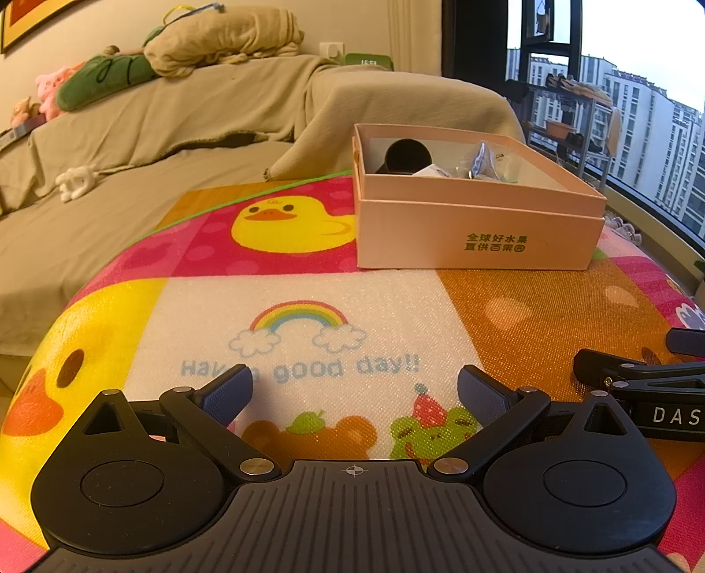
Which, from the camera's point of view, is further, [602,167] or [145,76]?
[602,167]

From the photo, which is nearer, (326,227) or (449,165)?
(326,227)

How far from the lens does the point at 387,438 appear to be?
130mm

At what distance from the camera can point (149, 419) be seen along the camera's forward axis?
79 millimetres

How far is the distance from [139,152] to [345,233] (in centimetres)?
91.1

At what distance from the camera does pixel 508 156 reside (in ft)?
1.057

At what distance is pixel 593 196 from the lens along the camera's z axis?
0.191 meters

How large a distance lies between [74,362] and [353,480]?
0.640 ft

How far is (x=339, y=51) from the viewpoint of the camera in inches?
36.71

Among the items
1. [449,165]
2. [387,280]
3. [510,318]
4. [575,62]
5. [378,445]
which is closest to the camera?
[378,445]

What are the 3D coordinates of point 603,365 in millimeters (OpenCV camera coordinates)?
(123, 36, 125)

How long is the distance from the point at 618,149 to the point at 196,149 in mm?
2500

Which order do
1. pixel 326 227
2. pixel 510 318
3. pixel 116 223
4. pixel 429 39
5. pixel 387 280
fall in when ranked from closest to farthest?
pixel 510 318 < pixel 387 280 < pixel 326 227 < pixel 116 223 < pixel 429 39

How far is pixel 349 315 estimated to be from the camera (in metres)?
0.191

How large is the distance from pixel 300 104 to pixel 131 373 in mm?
872

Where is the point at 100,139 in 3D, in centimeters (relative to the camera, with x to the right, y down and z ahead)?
(-79.9, -48.1, 72.6)

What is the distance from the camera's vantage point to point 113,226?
0.468 meters

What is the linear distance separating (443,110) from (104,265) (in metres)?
0.539

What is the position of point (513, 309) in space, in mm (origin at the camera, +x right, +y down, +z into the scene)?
(102, 11, 194)

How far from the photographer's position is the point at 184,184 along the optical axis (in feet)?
1.911

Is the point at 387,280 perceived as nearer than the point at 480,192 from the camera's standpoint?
No

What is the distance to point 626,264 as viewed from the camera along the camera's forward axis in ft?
0.783

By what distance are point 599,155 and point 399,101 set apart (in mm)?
2068
